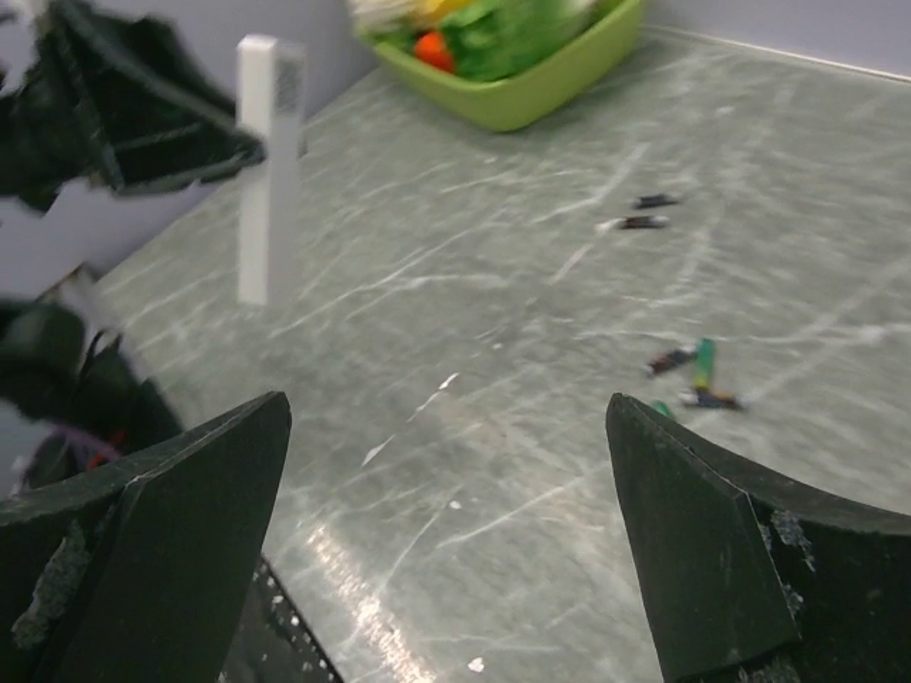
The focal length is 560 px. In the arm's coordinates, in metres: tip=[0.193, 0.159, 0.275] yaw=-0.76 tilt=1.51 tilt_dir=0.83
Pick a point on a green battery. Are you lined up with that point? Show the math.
Green battery: pixel (703, 377)
Spot straight below the gripper: (586, 604)
Offset right in the picture ≈ 0.105 m
Offset up in the picture ≈ 0.149 m
Picture right, in the arm's axes = (cos(yaw), sin(yaw)) = (cos(-0.76), sin(-0.76)) = (0.725, -0.689)
Picture up, in the arm's axes = (-sin(yaw), cos(yaw)) = (0.689, 0.725)
Move = offset right × picture right + offset up × picture up = 0.105 × (0.725, -0.689) + 0.149 × (0.689, 0.725) = (0.179, 0.036) m
New position = tip + move = (0.193, 0.159) + (0.179, 0.036) = (0.372, 0.195) m
Length of the move = √(0.179² + 0.036²) = 0.183 m
Lined up (within 0.02 m)? 0.183 ≥ 0.02, so no
